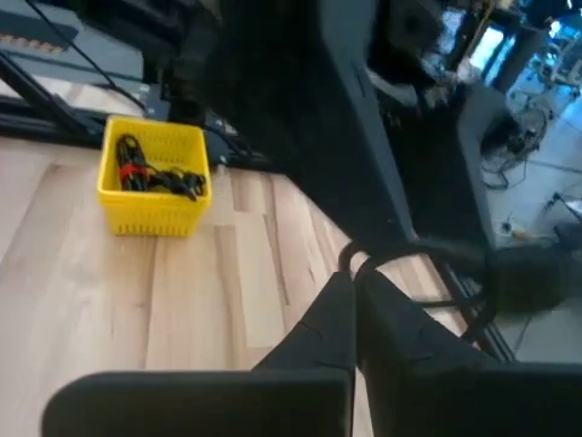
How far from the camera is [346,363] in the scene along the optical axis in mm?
59

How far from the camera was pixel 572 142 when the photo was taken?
4072 mm

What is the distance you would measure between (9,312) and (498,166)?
10.554ft

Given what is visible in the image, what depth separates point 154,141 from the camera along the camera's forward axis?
0.53m

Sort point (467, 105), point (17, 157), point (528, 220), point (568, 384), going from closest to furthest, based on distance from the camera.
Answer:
point (568, 384) → point (467, 105) → point (17, 157) → point (528, 220)

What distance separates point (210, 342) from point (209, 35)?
0.32 metres

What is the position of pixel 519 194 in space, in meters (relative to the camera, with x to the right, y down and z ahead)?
(1.697, -0.176, 2.804)

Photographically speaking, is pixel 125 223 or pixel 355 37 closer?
pixel 355 37

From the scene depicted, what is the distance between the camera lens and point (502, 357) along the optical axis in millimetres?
452

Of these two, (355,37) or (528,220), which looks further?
(528,220)

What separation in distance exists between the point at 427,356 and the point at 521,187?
3.37m

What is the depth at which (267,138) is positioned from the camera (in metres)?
0.12

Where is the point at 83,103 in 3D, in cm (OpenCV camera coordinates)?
(-31.9, -17.7, 62.5)

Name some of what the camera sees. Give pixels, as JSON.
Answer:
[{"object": "thin black cable", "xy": [411, 249]}]

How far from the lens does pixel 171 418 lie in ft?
0.12

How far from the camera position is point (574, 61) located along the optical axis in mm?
4029

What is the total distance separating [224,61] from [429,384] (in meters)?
0.10

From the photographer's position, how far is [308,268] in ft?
1.64
